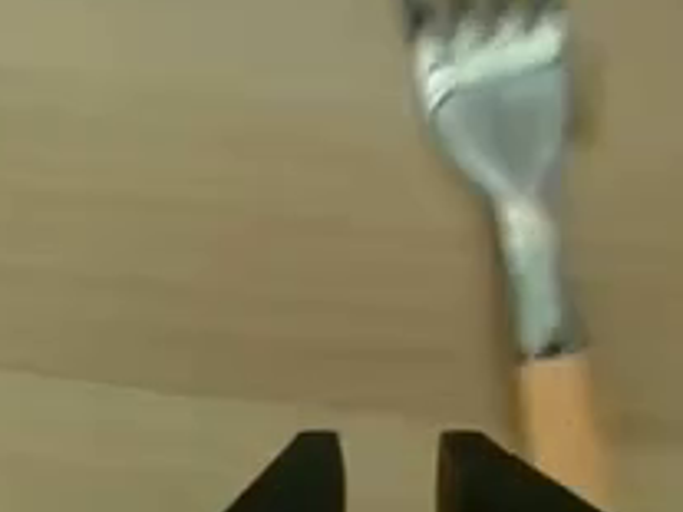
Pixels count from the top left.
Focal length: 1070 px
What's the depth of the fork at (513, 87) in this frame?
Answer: 16.7 centimeters
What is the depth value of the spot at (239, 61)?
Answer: 16.6 centimeters
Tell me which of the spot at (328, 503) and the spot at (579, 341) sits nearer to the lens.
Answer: the spot at (328, 503)
